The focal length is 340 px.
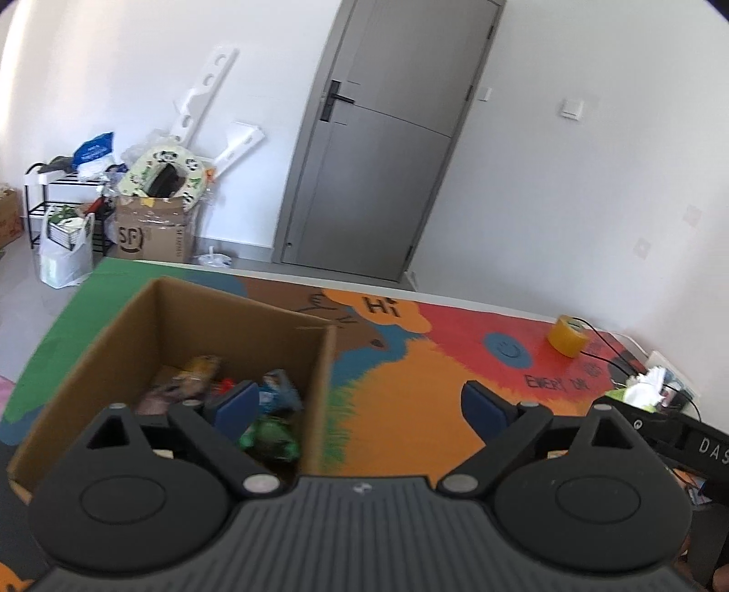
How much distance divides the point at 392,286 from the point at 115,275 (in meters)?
1.89

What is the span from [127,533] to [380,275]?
220.9 centimetres

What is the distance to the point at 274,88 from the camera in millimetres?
1428

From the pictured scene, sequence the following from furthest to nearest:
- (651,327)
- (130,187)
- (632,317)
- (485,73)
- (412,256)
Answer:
1. (412,256)
2. (485,73)
3. (130,187)
4. (632,317)
5. (651,327)

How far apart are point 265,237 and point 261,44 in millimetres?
1106

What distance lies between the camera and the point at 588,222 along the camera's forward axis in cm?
93.1

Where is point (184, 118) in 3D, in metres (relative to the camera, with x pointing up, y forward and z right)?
(0.915, 1.325, -0.873)

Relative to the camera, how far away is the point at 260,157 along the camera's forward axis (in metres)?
1.62

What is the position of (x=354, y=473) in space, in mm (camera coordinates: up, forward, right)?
(-147, 268, -7)

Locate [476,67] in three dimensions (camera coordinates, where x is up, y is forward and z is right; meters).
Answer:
(1.372, 1.531, 0.665)

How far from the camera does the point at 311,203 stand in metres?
1.85

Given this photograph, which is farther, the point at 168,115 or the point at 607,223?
the point at 168,115

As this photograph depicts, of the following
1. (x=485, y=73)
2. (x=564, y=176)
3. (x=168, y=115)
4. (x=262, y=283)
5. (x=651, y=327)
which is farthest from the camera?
(x=485, y=73)

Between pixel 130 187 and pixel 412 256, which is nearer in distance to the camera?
pixel 130 187

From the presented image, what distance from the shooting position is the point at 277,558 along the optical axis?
0.04 metres

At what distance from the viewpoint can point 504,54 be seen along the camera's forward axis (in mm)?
1340

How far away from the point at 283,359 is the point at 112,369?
0.14m

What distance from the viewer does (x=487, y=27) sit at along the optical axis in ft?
4.53

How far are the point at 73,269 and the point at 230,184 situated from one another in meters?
0.96

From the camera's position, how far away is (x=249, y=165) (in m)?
1.63

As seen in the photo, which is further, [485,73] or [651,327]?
[485,73]

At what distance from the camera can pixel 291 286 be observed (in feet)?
1.60

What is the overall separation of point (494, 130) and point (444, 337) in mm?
1434
